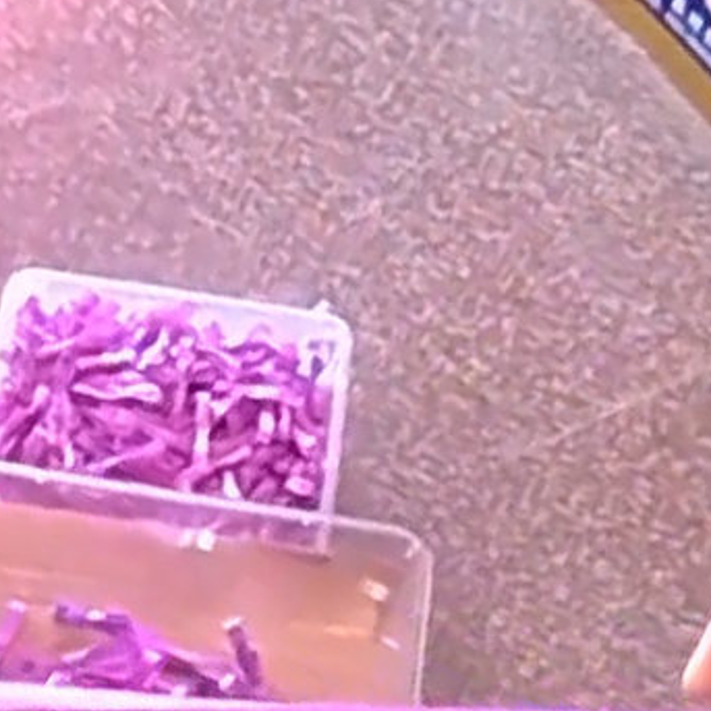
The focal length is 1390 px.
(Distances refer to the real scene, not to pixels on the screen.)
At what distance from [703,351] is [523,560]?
1.168ft

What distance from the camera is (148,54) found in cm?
169.2

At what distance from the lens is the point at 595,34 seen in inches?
70.46

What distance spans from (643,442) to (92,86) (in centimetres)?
75.4

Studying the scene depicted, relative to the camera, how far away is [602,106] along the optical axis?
1.72 meters

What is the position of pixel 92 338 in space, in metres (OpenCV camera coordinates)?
(-0.229, -0.014, 1.210)

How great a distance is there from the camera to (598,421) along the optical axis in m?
1.42

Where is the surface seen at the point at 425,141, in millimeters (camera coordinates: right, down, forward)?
(83, -249, 1663)

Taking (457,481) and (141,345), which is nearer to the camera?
(141,345)

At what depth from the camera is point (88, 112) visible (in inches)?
63.53

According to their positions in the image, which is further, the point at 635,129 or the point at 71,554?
the point at 635,129

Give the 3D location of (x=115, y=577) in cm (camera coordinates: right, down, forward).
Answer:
(-16.0, 14.8, 91.2)

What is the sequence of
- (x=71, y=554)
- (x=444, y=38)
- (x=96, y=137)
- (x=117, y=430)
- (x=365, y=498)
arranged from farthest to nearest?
(x=444, y=38) → (x=96, y=137) → (x=365, y=498) → (x=117, y=430) → (x=71, y=554)

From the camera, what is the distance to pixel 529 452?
54.13 inches

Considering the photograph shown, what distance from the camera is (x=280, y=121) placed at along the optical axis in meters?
1.65

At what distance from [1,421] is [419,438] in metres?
0.41

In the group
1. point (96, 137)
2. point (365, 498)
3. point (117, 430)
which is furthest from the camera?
point (96, 137)

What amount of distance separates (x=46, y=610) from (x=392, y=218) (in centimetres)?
79.6

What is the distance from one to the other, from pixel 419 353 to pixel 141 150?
41.9 cm

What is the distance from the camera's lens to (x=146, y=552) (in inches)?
36.13

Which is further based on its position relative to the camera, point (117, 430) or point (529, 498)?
point (529, 498)

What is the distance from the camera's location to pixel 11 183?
5.020 ft

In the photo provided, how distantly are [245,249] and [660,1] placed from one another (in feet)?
2.10
